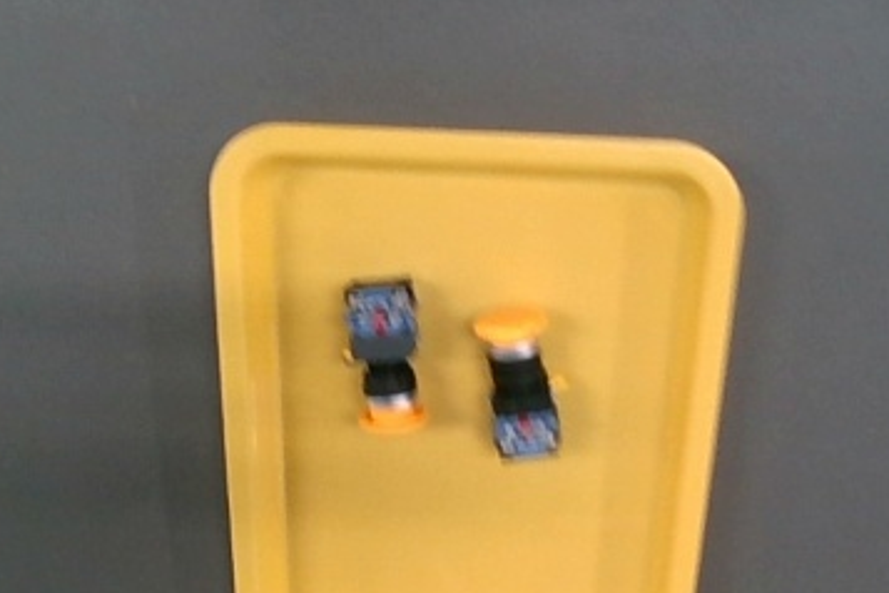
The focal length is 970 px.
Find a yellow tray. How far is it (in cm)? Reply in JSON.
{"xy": [419, 569], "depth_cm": 58.6}
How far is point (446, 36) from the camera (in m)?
0.482
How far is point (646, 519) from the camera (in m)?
0.569
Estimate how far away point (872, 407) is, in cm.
54.0
